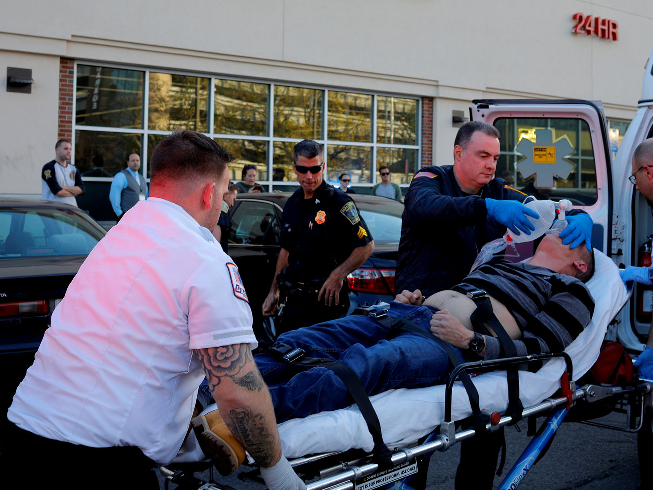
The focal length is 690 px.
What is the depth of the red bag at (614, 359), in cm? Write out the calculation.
Edges: (610, 340), (610, 384)
Real span ≈ 21.6 cm
Apparent span = 384 - 340 = 44 px
Depth = focal length · real span / apparent span = 690 · 21.6 / 44 = 338.7 cm
